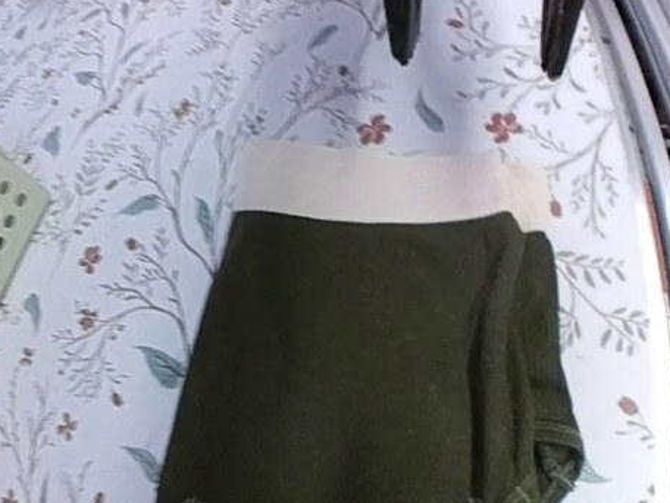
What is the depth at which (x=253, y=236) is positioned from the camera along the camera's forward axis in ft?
0.729

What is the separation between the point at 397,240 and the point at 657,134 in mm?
142

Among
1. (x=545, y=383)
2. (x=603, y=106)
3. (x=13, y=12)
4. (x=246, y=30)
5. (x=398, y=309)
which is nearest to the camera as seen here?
(x=545, y=383)

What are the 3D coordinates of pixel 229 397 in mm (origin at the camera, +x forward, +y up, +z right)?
(193, -59, -42)

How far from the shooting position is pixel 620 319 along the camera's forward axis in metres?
0.175

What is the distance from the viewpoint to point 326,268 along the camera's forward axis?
0.682 ft

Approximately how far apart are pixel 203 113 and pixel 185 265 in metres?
0.097

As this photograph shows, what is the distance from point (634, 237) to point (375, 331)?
4.61 inches

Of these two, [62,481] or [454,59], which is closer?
[62,481]

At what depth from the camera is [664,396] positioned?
0.517 ft

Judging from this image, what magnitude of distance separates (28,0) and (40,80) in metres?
0.206

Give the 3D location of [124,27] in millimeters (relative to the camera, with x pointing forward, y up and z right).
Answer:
(353, 182, -169)

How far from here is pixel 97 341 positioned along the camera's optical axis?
234mm

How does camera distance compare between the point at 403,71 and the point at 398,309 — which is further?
the point at 403,71

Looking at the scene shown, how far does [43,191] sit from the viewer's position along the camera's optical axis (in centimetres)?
27.7

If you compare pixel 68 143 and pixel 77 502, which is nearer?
pixel 77 502

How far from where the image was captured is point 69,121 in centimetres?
31.9

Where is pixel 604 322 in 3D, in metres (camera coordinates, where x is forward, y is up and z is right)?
(0.176, -0.027, 0.106)

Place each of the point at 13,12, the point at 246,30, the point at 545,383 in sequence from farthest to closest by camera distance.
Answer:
the point at 13,12, the point at 246,30, the point at 545,383

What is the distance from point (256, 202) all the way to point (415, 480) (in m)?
0.139

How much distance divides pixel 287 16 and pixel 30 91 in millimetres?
237

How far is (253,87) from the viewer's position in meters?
0.278

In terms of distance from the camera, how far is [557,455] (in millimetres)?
155
